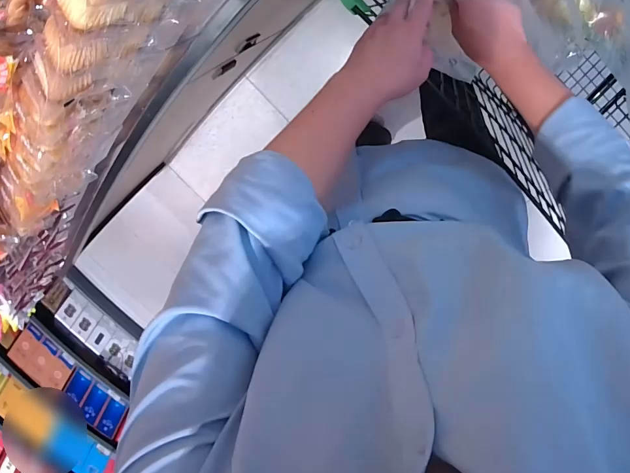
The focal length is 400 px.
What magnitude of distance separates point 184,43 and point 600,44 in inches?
27.83

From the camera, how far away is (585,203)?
322 mm

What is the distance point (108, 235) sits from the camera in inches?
81.45

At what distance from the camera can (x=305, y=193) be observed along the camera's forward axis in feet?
1.066

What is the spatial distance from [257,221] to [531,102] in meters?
0.316

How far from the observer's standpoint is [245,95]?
4.655ft

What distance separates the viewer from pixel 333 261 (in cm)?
32.8

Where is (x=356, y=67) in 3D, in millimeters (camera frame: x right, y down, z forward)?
(39, -172, 387)

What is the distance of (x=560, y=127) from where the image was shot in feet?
1.134

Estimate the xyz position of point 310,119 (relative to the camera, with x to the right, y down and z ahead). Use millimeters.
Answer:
(-6, -109, 369)

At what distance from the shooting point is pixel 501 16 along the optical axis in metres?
0.386

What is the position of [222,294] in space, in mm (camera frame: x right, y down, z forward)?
(-64, 40, 270)

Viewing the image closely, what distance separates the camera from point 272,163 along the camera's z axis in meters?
0.328

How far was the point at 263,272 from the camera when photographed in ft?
1.010

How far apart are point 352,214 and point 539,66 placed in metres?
0.269
